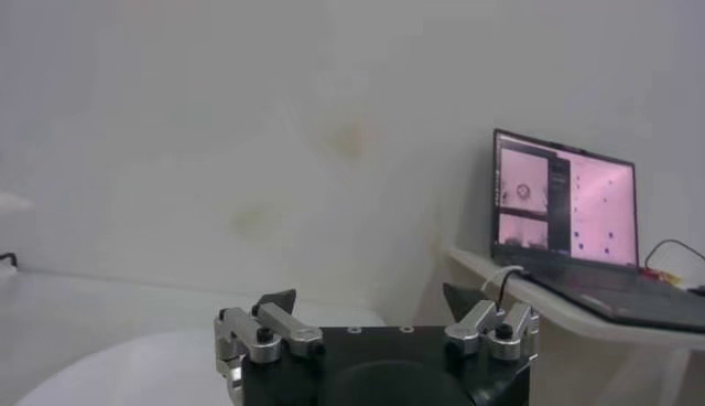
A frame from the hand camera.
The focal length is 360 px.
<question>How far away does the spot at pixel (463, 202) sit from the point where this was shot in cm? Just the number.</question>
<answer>75.5</answer>
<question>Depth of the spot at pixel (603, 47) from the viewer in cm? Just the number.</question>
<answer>77.3</answer>
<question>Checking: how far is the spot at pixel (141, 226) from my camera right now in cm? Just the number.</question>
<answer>62.9</answer>
